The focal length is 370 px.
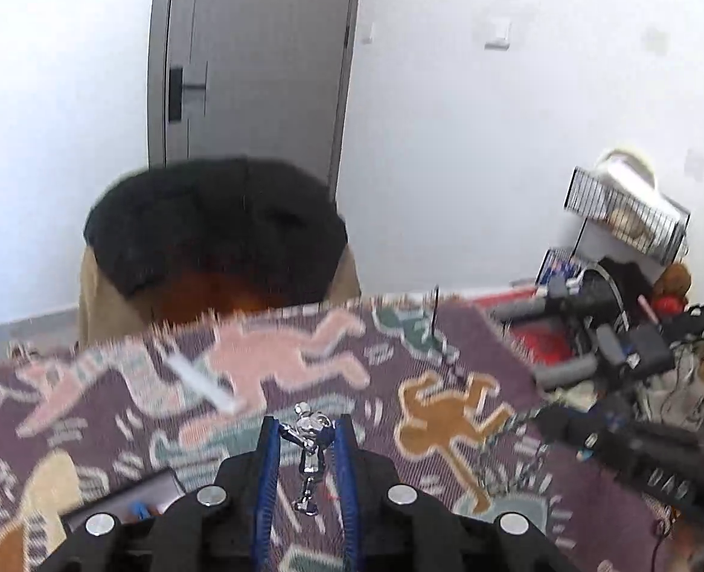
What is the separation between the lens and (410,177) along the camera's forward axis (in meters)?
1.364

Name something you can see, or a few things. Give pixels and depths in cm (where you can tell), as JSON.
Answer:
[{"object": "small chrome figure pendant", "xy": [308, 454], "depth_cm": 12.0}, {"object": "thin chain", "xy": [507, 454]}, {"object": "patterned cloth", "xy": [428, 351], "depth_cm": 51.0}]

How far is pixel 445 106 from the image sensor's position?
113.5 centimetres

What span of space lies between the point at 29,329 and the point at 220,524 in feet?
6.471

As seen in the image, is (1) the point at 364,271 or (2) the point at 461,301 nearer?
(2) the point at 461,301

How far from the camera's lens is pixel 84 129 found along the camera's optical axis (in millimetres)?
1106

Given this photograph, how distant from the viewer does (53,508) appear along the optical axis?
20.9 centimetres

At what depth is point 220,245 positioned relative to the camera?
0.609 m

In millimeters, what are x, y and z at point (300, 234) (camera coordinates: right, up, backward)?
(-90, 94, -656)

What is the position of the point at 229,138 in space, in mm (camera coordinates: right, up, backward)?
(-512, 658, -1470)

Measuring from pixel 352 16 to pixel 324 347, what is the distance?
1.645 m

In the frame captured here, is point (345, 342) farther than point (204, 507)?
Yes

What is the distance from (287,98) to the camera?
1.504 meters

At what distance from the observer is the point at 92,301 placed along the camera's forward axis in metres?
0.485

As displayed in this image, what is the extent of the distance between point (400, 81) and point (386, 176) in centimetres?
40.7

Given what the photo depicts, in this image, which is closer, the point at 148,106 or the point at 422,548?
the point at 422,548

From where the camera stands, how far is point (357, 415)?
391 mm

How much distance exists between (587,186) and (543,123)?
301 millimetres
